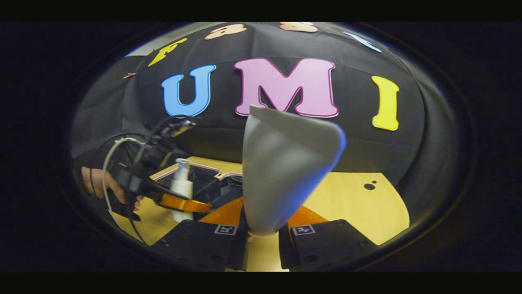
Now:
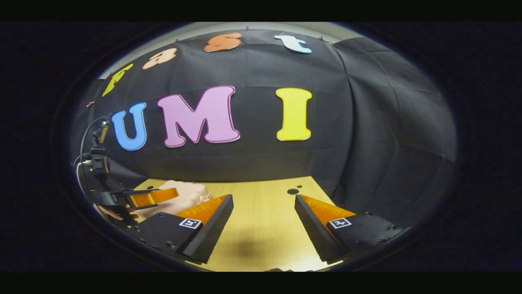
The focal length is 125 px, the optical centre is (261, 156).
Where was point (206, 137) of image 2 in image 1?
[297, 108]
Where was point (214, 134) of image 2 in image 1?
[308, 106]
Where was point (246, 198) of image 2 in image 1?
[324, 188]
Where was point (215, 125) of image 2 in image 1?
[312, 97]
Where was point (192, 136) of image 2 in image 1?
[279, 104]
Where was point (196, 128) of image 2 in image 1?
[287, 96]
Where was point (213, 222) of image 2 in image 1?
on the gripper
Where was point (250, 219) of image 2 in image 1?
[332, 215]
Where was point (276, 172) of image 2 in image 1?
[351, 165]
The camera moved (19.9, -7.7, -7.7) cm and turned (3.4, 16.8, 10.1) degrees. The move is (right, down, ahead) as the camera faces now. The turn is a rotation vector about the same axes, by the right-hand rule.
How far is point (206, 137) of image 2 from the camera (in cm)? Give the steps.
In image 1: (297, 108)
Lens distortion: too large to triangulate
Estimated depth ≈ 48.3 cm
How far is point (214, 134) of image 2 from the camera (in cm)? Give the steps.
In image 1: (308, 106)
Lens distortion: too large to triangulate
Estimated depth ≈ 48.2 cm
